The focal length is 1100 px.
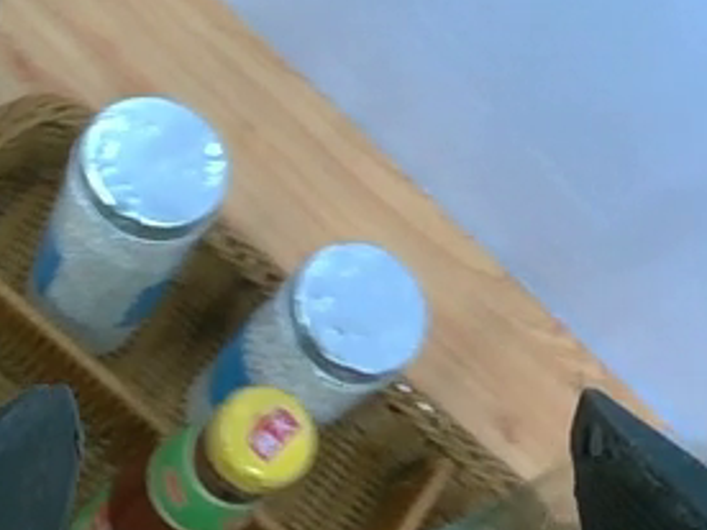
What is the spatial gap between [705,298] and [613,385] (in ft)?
0.319

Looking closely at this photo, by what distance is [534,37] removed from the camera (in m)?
0.575

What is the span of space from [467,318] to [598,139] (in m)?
0.137

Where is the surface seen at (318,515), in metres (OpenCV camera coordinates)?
(-0.017, 0.127, 0.556)

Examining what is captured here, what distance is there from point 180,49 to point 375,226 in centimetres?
15.6

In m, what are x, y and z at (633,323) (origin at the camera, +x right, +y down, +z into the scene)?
(0.168, 0.035, 0.658)

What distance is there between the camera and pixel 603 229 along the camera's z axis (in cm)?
62.7

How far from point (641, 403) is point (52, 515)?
0.598 m

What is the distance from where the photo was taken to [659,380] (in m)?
0.676

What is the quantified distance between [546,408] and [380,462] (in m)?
0.132

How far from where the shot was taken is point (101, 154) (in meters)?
0.414

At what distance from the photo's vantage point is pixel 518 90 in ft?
1.970

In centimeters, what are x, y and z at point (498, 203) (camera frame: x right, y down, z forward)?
(8.7, -3.7, 66.1)

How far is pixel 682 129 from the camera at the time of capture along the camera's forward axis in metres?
0.560

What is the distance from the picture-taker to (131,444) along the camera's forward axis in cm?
50.1

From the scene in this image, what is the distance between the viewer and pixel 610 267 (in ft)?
2.105

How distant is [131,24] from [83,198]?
253 millimetres

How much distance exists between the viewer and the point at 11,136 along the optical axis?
0.510 meters
